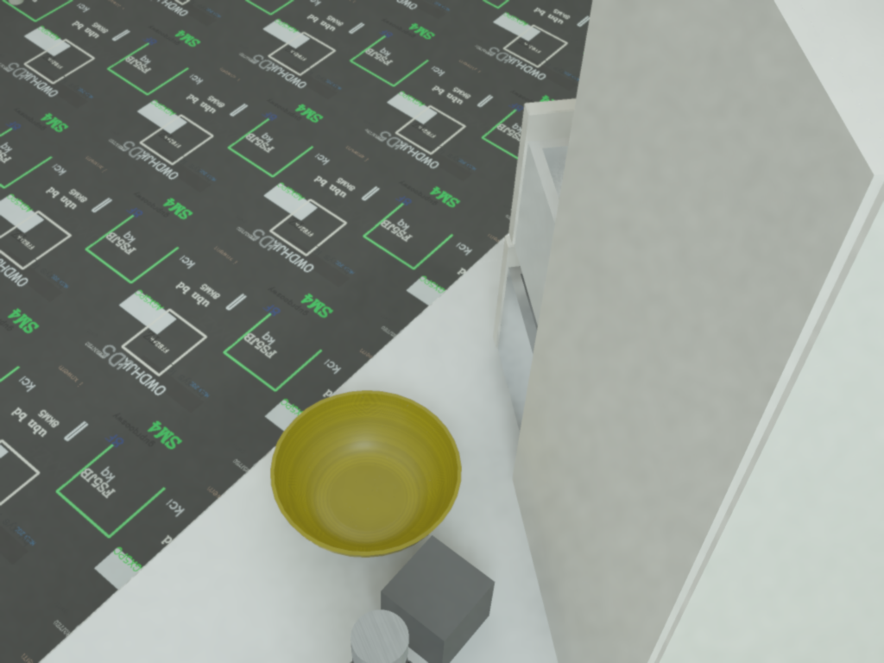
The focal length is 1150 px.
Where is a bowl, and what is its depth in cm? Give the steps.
Pixel: (365, 473)
Edge pixels: (302, 535), (428, 409)
Size in pixels = sqrt((428 - 302)**2 + (535 - 409)**2) = 178 px
Physical size ~ 13.8 cm
Distance = focal length * physical size / size in pixels = 1150 * 13.8 / 178 = 89.2 cm
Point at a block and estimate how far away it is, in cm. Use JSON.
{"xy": [438, 601], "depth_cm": 79.3}
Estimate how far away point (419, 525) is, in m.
0.874
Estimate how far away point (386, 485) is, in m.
0.908
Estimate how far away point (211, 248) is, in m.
1.867
